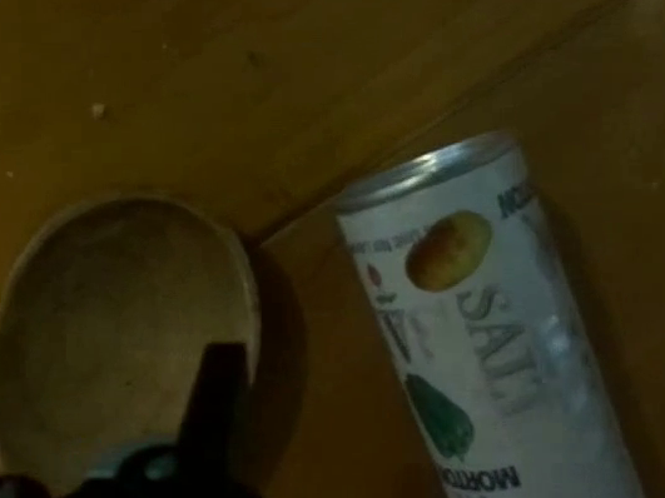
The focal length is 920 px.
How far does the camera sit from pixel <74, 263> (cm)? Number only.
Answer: 18.6
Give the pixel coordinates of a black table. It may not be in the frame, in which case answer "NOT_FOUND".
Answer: NOT_FOUND
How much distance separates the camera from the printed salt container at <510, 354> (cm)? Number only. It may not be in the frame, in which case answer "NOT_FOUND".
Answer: 17.4
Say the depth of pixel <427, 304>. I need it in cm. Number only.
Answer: 17.4
